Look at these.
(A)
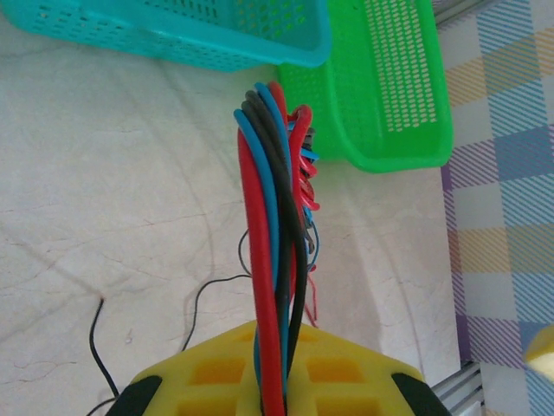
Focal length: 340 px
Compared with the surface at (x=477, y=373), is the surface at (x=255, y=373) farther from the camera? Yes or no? no
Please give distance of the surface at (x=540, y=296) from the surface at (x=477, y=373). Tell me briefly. Around 19.2 centimeters.
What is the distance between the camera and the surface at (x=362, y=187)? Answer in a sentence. I'd say 48.8 centimeters.
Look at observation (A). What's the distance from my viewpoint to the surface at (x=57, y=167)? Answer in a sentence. The surface at (x=57, y=167) sits about 24.8 centimeters away.
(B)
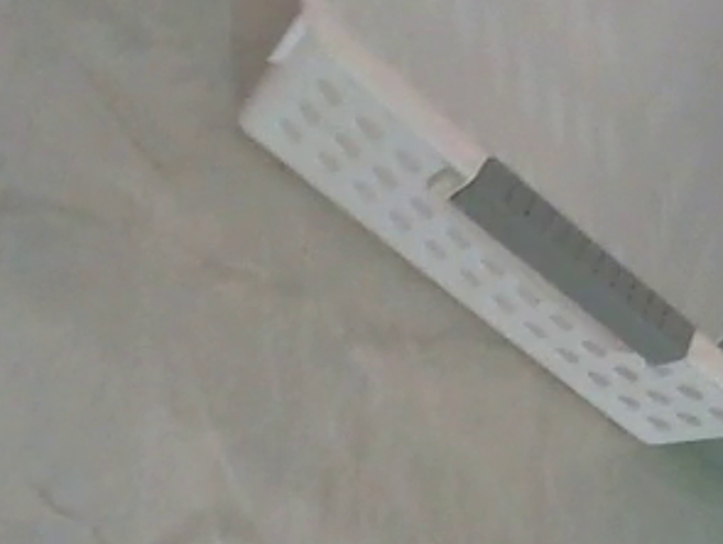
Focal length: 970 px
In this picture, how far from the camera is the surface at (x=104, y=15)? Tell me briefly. 30.8 centimeters or so.
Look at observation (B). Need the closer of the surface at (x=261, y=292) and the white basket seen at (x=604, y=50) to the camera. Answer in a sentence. That would be the surface at (x=261, y=292).
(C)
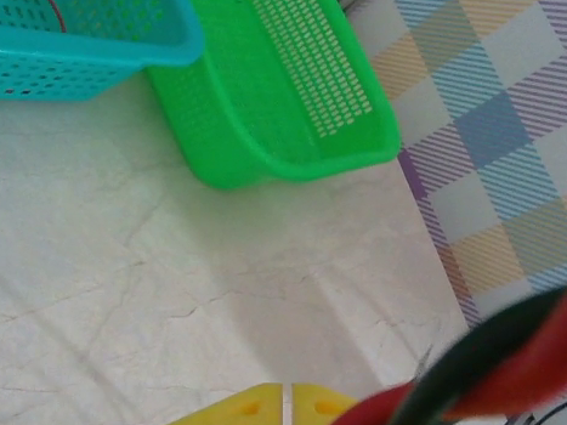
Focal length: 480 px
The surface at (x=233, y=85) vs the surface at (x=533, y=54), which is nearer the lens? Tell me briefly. The surface at (x=233, y=85), by the look of it.
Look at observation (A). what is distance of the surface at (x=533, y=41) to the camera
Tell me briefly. Looks like 62.1 centimeters.
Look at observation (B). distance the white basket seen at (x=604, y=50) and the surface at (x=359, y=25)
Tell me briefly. Roughly 11.6 centimeters.
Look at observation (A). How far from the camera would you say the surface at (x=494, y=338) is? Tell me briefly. Somewhere near 65.1 centimeters.
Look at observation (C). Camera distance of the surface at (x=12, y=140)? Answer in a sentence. It's 32.3 centimeters away.
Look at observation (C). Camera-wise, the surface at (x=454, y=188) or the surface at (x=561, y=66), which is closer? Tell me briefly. The surface at (x=561, y=66), it seems.
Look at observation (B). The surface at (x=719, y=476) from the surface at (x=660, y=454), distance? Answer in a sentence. It comes to 3.1 centimeters.
